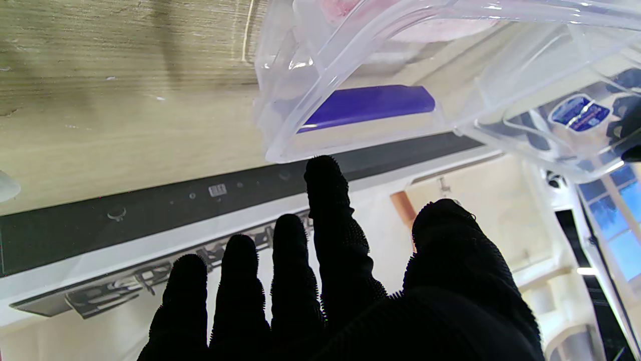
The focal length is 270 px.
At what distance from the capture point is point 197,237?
412mm

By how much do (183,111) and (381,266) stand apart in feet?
1.580

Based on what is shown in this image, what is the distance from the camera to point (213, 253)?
41.4 centimetres

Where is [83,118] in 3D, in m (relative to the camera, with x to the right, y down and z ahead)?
(-0.156, -0.044, 0.186)

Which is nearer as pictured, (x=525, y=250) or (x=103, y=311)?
(x=103, y=311)

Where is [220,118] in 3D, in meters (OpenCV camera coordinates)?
(-0.083, -0.058, 0.250)

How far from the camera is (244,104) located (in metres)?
0.238

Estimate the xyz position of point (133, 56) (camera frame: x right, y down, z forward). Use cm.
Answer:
(-9.5, -6.7, 14.5)

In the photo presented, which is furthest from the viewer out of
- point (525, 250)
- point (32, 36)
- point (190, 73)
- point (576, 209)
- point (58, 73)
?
point (576, 209)

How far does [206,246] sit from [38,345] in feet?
0.666

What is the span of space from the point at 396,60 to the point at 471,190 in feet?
2.045

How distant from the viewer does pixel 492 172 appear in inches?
30.17

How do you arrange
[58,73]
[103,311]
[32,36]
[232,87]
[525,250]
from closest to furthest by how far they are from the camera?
[32,36], [58,73], [232,87], [103,311], [525,250]

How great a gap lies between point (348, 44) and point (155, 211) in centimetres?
40.5

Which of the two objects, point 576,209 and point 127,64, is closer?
point 127,64

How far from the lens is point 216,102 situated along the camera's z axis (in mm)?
219

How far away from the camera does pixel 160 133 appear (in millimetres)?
244

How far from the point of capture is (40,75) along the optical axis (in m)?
0.139

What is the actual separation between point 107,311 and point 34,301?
76mm

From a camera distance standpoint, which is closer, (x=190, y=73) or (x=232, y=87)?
(x=190, y=73)

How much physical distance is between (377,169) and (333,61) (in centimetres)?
56.7

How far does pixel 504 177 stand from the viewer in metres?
0.777

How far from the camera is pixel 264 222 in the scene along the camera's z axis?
0.470 m
